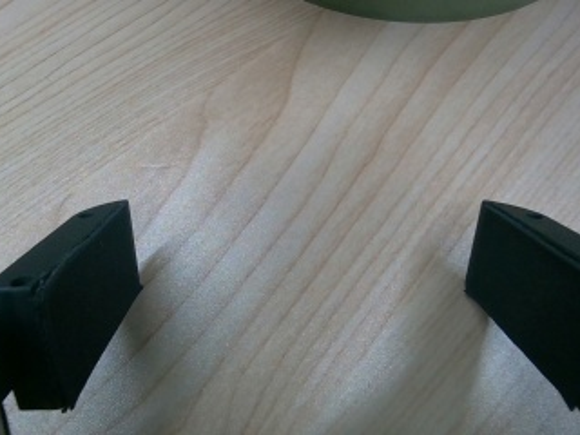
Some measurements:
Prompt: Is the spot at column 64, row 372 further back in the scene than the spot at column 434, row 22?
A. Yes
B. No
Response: B

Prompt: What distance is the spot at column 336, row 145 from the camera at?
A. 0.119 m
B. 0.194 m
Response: A

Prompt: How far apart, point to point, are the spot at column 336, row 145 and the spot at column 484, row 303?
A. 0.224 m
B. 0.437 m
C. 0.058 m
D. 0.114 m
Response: C

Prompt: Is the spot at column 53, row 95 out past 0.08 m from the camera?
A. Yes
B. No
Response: A

